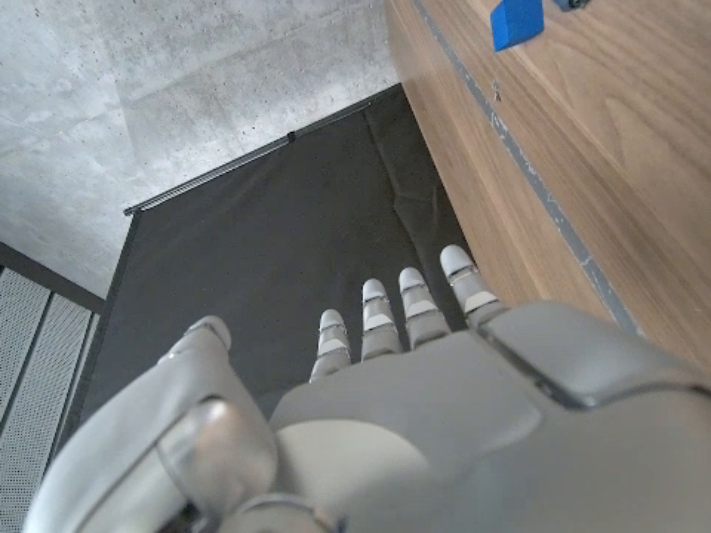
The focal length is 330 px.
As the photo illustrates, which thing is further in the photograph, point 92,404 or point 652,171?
point 92,404

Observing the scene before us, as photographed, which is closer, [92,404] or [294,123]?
[92,404]

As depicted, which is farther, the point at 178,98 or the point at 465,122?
the point at 178,98

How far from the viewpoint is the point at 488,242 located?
47.2 cm

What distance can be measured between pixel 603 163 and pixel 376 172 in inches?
22.58

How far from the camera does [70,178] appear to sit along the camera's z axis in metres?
0.988

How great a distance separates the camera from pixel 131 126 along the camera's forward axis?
0.913 metres

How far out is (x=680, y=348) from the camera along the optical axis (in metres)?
0.192

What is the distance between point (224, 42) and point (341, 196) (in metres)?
0.476

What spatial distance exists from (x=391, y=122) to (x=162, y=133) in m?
0.675

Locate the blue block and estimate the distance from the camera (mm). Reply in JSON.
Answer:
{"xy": [514, 22], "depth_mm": 244}

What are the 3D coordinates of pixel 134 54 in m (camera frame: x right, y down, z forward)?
(-0.554, -0.486, 0.790)

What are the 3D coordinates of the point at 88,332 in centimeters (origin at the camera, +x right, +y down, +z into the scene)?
(-116.1, 26.3, 133.1)

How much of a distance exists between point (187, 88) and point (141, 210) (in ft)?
1.244

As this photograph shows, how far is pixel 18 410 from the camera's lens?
1030 mm

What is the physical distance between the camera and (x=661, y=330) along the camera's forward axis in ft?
0.666

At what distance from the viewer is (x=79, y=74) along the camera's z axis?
79.2 centimetres

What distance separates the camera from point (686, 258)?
0.578ft
